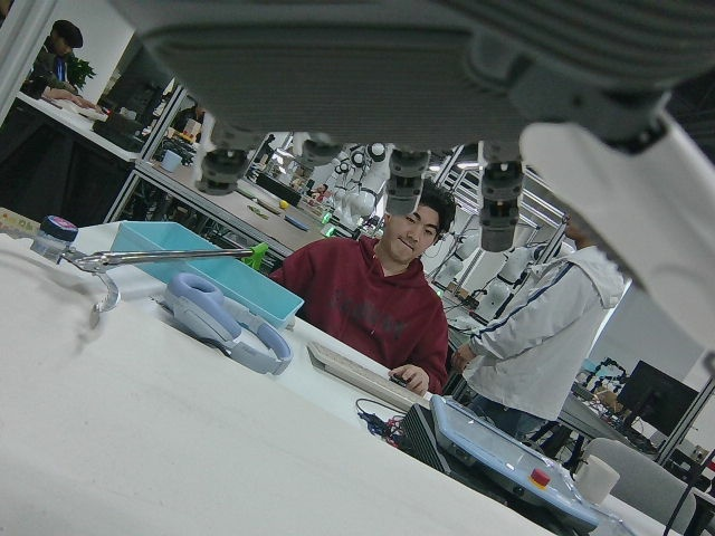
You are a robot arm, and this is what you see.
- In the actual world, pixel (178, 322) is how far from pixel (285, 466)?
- About 30.3cm
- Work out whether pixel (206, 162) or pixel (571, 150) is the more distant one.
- Pixel (206, 162)
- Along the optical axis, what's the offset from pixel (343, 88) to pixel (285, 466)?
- About 39.5cm
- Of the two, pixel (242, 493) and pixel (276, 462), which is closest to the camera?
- Pixel (242, 493)
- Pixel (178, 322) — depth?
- About 70.9cm
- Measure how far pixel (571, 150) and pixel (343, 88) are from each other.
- About 4.3cm
